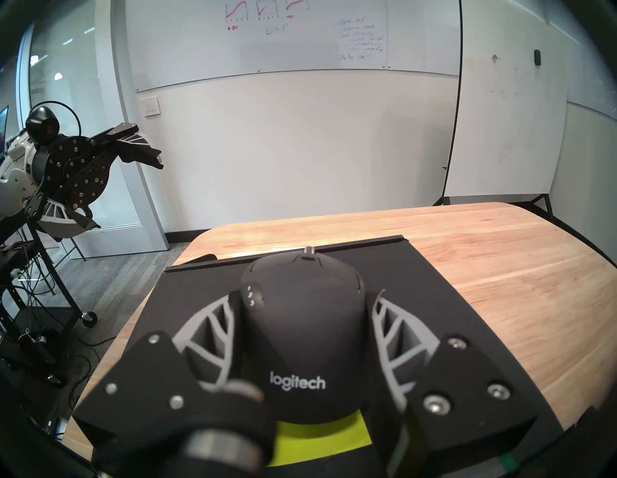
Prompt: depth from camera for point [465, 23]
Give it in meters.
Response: 1.113 meters

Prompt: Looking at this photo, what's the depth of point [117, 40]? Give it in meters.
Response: 1.169 meters

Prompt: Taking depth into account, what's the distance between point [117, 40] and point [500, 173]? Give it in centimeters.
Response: 294.7 centimeters

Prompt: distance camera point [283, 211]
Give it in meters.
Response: 1.942 meters

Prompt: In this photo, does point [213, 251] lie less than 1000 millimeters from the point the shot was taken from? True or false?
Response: true

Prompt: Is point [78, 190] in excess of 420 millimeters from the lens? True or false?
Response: false

